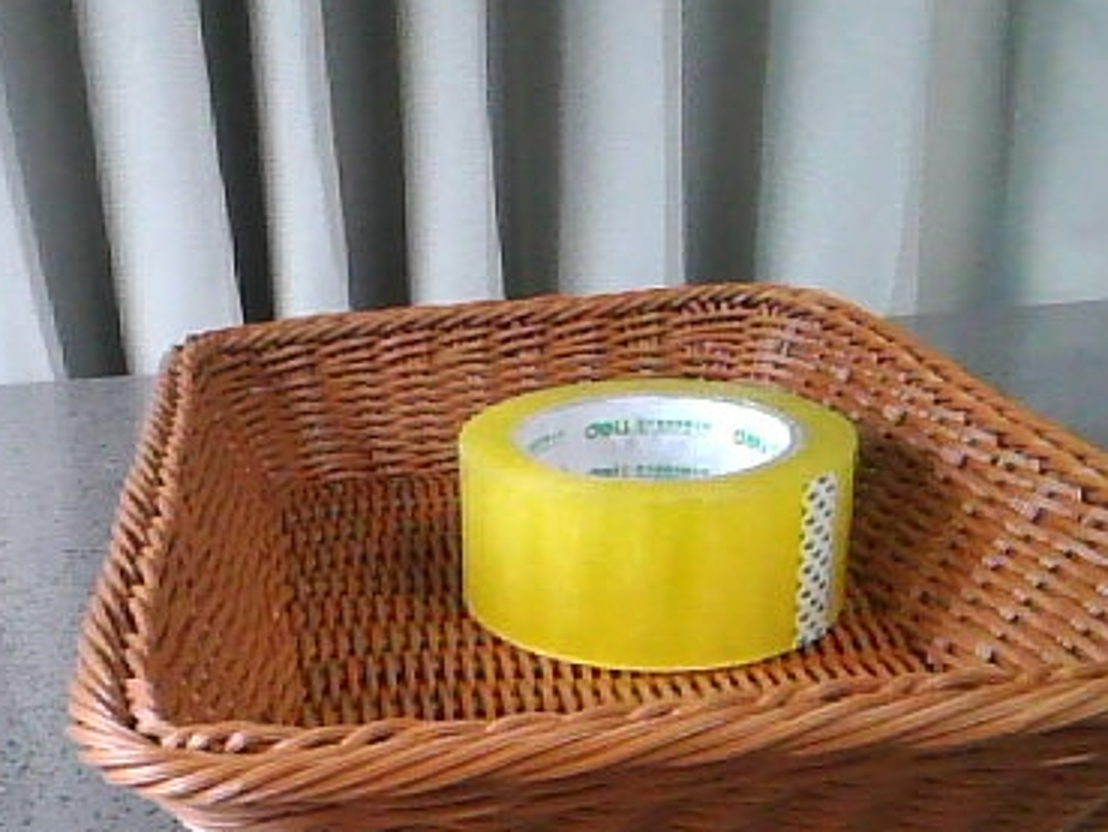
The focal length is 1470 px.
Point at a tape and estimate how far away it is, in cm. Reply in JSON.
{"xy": [656, 521], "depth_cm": 37.7}
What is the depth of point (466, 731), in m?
0.25
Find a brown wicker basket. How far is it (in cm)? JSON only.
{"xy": [1055, 641], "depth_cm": 35.2}
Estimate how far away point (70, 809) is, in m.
0.37
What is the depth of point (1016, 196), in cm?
78.2
